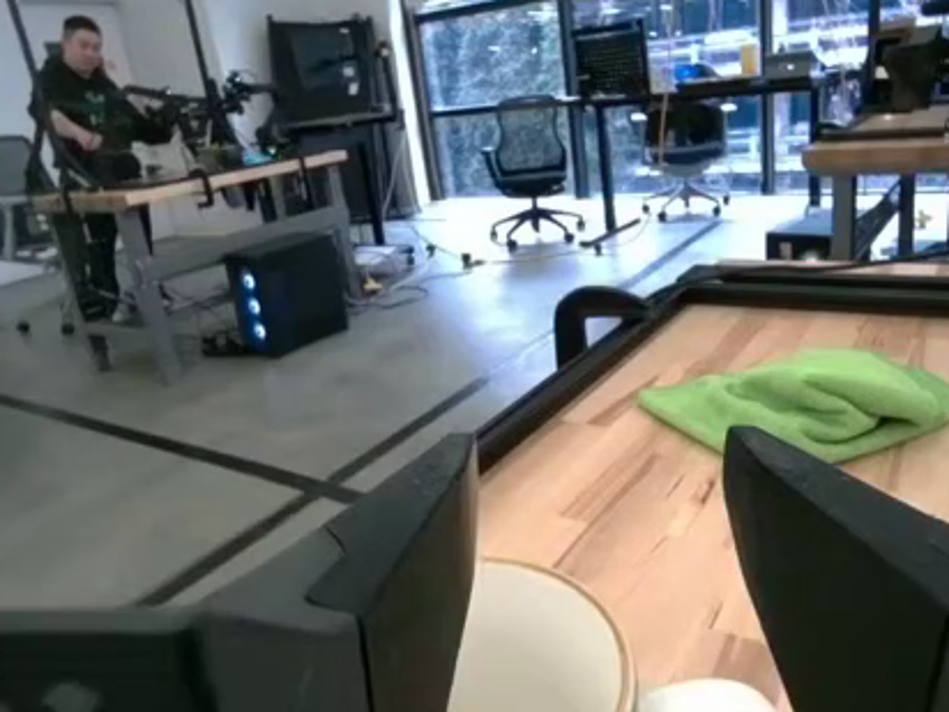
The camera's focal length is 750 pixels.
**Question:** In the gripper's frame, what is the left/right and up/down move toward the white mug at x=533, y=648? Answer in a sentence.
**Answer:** The alignment correction needed for the white mug at x=533, y=648 in gripper coordinates is 0.9 centimetres left and 8.6 centimetres down.

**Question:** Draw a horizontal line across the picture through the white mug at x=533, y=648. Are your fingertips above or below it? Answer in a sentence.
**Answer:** In the picture, the fingertips are above the white mug at x=533, y=648.

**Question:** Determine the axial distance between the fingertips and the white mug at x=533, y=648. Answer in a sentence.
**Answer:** The along-axis distance from the fingertips to the white mug at x=533, y=648 works out to 5.5 centimetres.

